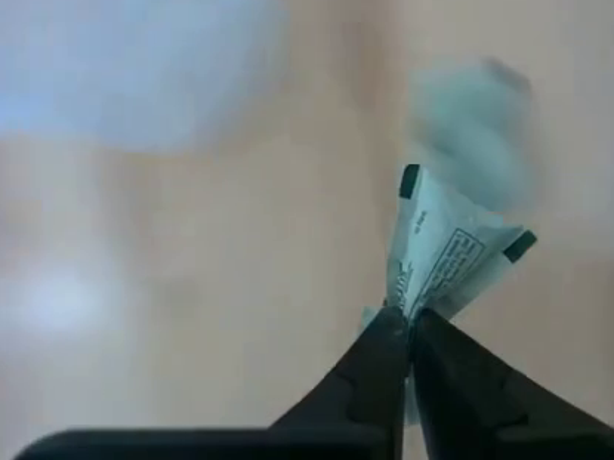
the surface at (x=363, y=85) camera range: 0.173 meters
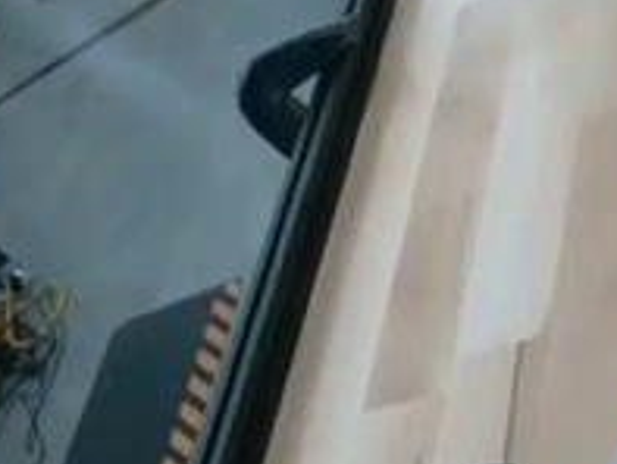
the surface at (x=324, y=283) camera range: 0.464 meters
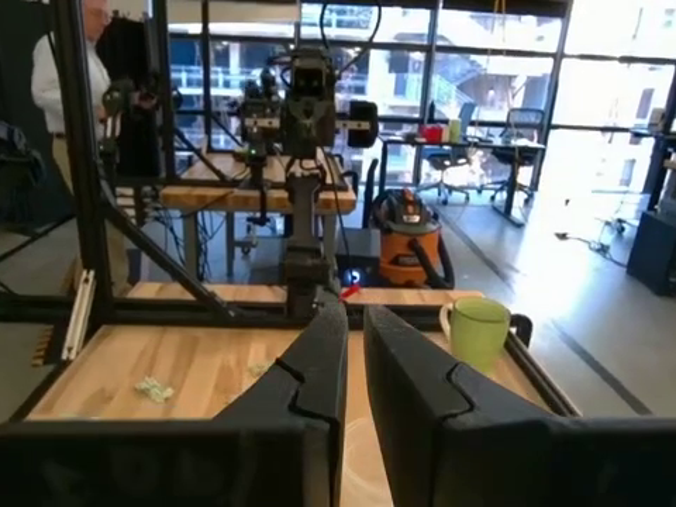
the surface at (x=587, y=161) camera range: 4.569 meters
